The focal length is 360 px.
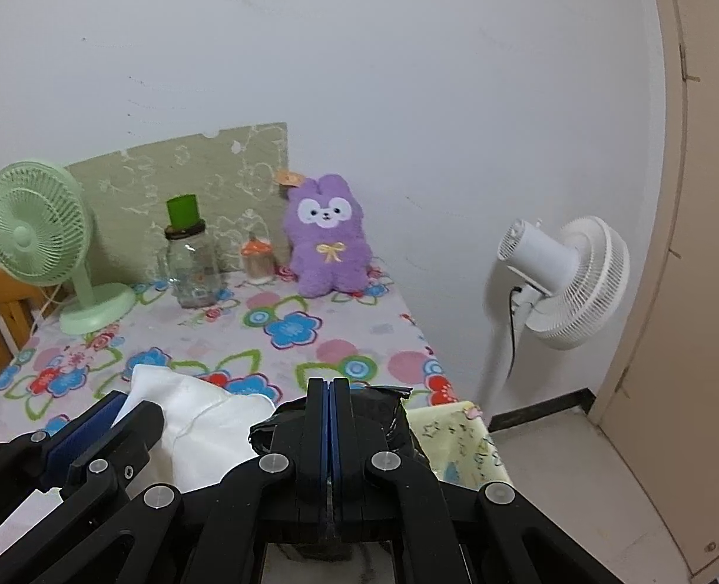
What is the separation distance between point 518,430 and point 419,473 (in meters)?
1.34

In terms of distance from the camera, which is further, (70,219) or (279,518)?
(70,219)

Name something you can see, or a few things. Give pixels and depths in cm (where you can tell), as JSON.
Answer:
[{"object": "black plastic bag", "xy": [386, 407]}, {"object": "yellow printed fabric bin", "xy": [456, 442], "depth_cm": 25.9}]

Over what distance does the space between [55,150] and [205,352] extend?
54.6cm

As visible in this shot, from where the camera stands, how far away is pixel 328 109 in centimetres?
60.5

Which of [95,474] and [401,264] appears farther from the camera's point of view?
[401,264]

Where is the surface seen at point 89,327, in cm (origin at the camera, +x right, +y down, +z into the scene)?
(-47.2, 6.2, 50.8)

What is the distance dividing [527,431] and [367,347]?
102.8 centimetres

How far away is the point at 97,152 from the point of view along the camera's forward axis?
532 mm

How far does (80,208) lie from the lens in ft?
1.34

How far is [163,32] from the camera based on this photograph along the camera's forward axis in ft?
1.51

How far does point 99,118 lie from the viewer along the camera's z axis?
1.651 feet

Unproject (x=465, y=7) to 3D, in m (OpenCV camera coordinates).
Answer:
(0.230, -0.568, 0.542)

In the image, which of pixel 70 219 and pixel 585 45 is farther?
pixel 585 45

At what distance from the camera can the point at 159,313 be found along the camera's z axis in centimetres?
56.1

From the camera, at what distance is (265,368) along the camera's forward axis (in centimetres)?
44.2

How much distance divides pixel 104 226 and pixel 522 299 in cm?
86.9

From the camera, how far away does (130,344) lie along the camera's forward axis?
48.2 cm
